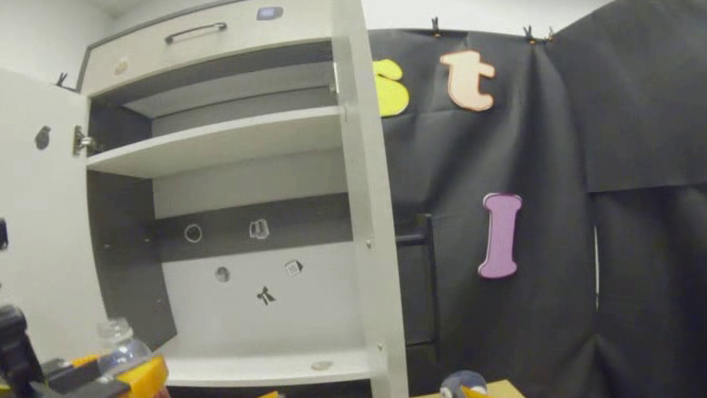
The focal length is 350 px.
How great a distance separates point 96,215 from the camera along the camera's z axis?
0.507 m

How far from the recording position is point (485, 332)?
3.195 ft

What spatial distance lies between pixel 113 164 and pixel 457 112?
3.201ft

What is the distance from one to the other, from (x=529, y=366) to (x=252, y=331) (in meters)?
0.932

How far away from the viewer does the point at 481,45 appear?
43.01 inches

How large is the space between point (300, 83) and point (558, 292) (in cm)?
104.9

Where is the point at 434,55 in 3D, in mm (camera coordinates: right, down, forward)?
(278, -591, 1105)

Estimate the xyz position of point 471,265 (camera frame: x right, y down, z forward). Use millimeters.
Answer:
(367, 225, 1003)

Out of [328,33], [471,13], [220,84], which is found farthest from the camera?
[471,13]

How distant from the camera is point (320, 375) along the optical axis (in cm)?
49.5

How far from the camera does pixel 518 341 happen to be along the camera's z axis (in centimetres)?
96.0

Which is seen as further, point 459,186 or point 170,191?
point 459,186

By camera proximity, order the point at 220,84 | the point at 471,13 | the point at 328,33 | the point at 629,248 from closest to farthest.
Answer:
the point at 328,33 < the point at 220,84 < the point at 629,248 < the point at 471,13

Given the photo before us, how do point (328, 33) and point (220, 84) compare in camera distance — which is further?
point (220, 84)

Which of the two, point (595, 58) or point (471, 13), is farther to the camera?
point (471, 13)

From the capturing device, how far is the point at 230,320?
0.733m

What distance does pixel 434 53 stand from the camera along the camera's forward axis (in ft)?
3.628

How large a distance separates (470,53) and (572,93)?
397mm

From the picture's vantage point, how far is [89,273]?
18.01 inches

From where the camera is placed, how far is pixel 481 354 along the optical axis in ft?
3.170

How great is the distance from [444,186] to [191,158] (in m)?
0.727

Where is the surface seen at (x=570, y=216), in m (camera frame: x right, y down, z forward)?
(0.719, 0.031, 0.984)

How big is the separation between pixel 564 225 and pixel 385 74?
0.820m
